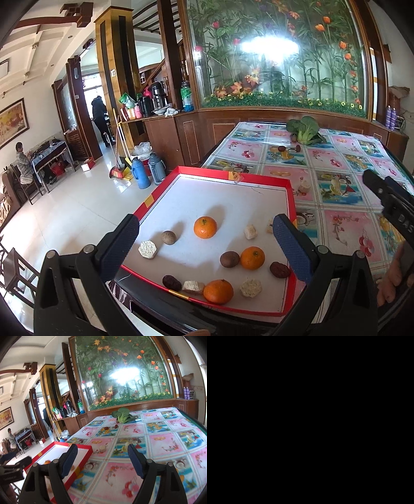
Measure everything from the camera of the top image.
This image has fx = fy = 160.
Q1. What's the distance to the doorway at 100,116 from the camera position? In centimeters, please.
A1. 298.5 centimeters.

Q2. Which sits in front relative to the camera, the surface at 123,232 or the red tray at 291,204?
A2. The surface at 123,232.

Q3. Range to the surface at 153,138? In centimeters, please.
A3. 166.9 centimeters.

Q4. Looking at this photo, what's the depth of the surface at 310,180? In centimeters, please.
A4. 32.1 centimeters.

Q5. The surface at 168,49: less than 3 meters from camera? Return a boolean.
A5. True

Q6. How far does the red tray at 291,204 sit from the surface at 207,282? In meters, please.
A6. 0.188 meters.

